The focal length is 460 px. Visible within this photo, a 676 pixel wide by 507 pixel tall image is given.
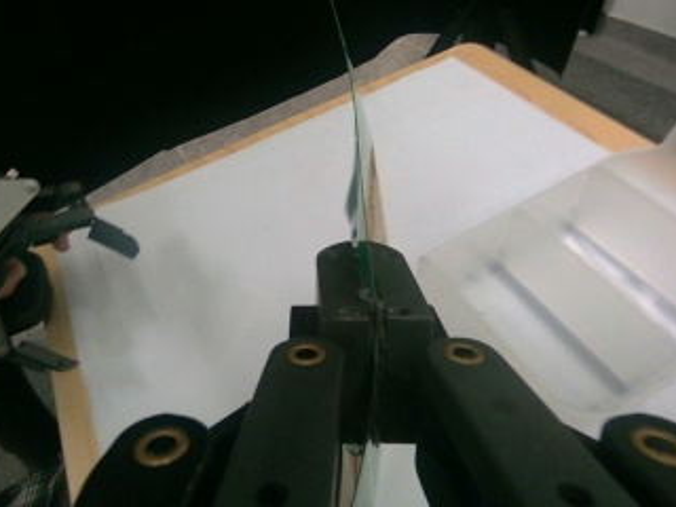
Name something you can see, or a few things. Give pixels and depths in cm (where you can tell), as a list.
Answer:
- thin sheet (355, 159)
- tub (611, 277): 35.6 cm

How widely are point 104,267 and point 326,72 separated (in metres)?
1.163

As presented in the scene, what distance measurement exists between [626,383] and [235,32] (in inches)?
44.91

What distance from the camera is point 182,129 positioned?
4.187ft

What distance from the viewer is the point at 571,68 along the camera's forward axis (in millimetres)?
1617

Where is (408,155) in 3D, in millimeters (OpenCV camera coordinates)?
(71, -99, 467)

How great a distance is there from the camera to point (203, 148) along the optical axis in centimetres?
154.6

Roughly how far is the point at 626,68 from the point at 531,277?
1.612m

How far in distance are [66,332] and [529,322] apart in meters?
0.374

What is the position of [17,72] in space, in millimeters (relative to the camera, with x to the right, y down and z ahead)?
(-654, -370, 898)

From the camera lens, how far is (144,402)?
33.4cm

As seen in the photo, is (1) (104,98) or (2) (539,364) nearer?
(2) (539,364)

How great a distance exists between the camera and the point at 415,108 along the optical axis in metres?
0.511

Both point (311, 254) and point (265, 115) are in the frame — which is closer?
point (311, 254)

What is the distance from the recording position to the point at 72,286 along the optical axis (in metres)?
0.407

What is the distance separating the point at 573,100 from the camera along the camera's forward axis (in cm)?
51.8

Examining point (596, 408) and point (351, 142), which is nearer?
point (596, 408)

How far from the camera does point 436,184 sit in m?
0.439
